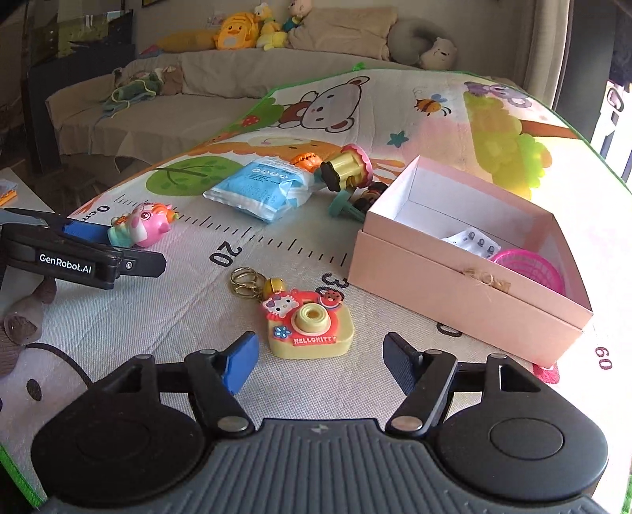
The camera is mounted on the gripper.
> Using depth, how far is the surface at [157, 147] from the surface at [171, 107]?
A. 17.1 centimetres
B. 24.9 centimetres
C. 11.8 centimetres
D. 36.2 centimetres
D. 36.2 centimetres
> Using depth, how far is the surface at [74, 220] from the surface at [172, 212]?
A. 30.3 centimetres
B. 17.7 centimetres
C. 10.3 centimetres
C. 10.3 centimetres
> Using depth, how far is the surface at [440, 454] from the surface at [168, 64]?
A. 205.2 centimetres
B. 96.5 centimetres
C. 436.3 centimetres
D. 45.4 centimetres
A. 205.2 centimetres
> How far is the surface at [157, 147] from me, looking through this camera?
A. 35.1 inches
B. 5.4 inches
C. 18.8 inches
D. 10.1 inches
A. 35.1 inches
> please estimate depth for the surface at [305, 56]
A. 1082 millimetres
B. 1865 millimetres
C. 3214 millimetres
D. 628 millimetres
A. 1082 millimetres
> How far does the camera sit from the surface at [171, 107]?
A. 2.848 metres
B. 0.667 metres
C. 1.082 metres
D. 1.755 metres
C. 1.082 metres
